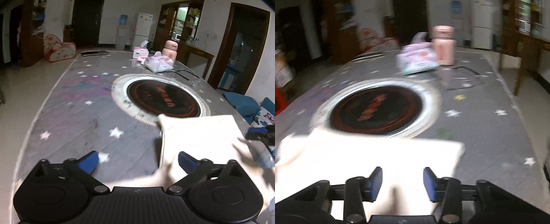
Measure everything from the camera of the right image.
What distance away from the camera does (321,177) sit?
0.690ft

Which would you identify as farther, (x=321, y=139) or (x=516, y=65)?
(x=516, y=65)

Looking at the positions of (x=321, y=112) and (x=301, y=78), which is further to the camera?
(x=301, y=78)

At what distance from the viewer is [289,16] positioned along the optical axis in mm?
3017

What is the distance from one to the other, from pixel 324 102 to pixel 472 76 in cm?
46.8

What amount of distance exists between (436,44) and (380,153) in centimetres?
46.3

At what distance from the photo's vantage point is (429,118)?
0.327 meters

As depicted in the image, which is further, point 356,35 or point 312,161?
point 356,35

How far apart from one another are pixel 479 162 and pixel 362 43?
422.2cm

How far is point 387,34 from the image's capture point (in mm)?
3948

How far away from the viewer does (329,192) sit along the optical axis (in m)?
0.073

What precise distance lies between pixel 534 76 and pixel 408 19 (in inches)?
136.76

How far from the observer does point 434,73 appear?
1.738 ft

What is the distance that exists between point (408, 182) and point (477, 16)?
4.364 meters

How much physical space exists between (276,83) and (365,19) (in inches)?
113.32

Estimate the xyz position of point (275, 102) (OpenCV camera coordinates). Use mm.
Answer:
(-1614, -170, 1439)

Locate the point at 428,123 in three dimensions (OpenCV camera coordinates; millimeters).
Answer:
(31, 21, 314)

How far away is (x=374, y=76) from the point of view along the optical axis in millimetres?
560

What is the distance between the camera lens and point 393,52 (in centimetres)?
86.3

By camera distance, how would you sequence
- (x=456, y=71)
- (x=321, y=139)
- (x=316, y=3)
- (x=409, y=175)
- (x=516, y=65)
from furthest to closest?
(x=316, y=3), (x=516, y=65), (x=456, y=71), (x=321, y=139), (x=409, y=175)

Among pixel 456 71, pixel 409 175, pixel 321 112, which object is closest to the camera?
pixel 409 175

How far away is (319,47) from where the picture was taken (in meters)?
3.915

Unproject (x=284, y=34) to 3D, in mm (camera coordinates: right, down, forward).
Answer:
(-3415, -2266, 3069)
